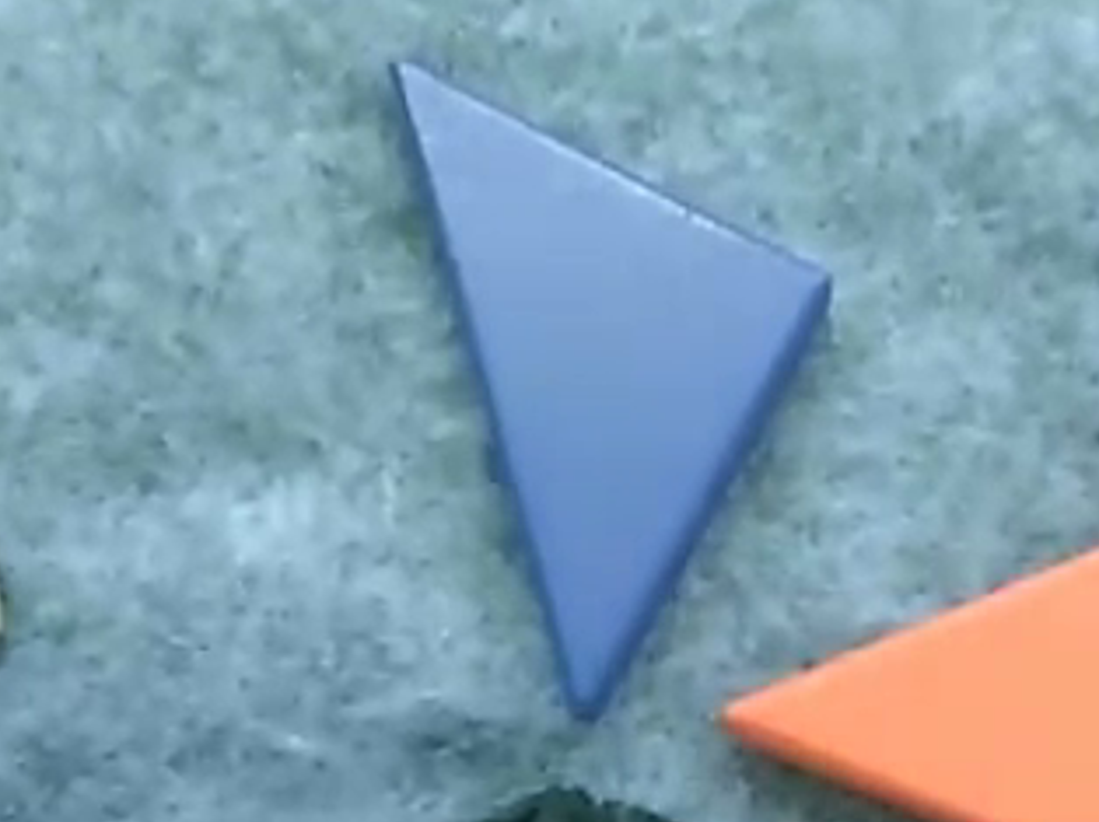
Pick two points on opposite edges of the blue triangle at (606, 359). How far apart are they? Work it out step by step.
Physical span: about 3.4 cm
Opposite edges: (484, 393), (828, 299)
Span in pixels = sqrt((828 - 484)^2 + (393 - 299)^2) = 357 px
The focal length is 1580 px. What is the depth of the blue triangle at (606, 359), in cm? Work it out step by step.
Depth = focal length * physical span / span in pixels = 1580 * 3.4 / 357 = 15.0 cm
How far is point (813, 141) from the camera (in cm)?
16.4
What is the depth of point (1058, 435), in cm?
15.7
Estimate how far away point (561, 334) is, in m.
0.150
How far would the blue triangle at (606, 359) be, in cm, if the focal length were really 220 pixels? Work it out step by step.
Depth = focal length * physical span / span in pixels = 220 * 3.4 / 357 = 2.1 cm
